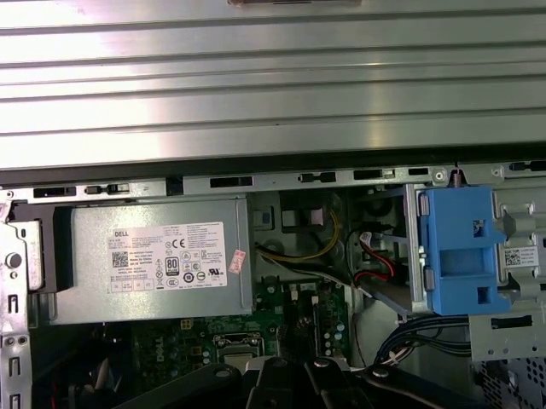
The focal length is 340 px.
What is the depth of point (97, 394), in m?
0.257
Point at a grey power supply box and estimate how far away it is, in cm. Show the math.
Position in the image: (150, 260)
Edges: (74, 265), (246, 255)
Span in the image = √((246 - 74)² + (265 - 255)²) = 172 px
True span ≈ 11.4 cm
Distance from the camera = focal length · true span / span in the image = 340 · 11.4 / 172 = 22.5 cm
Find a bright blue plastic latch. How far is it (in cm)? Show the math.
Position in the image: (459, 236)
Edges: (458, 187), (469, 313)
Span in the image = √((469 - 458)² + (313 - 187)²) = 126 px
True span ≈ 8.0 cm
Distance from the camera = focal length · true span / span in the image = 340 · 8.0 / 126 = 21.6 cm
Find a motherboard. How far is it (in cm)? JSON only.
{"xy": [299, 321], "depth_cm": 35.8}
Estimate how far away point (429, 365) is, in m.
0.381
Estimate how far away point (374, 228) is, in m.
0.313
